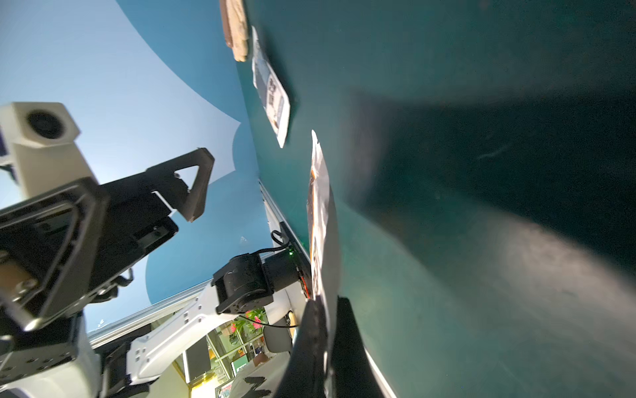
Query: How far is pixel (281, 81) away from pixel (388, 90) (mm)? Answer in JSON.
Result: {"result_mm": 178}
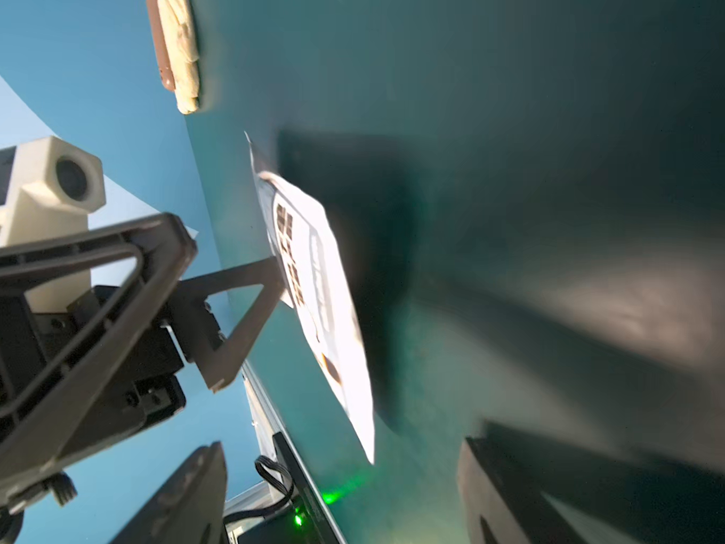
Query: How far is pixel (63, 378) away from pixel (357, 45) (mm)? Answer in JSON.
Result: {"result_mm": 124}
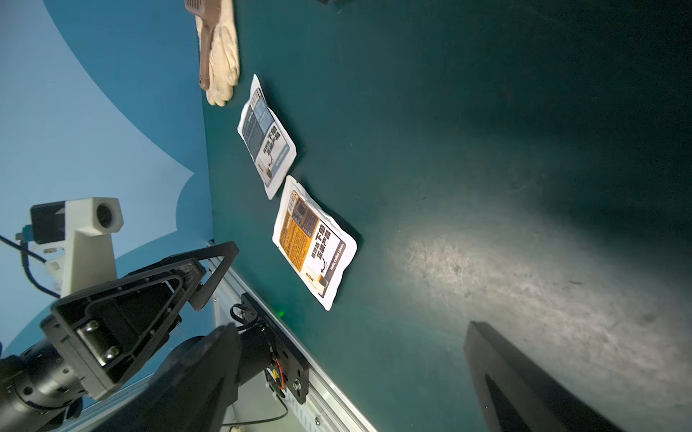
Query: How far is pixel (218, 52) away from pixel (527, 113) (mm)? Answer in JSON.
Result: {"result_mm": 417}
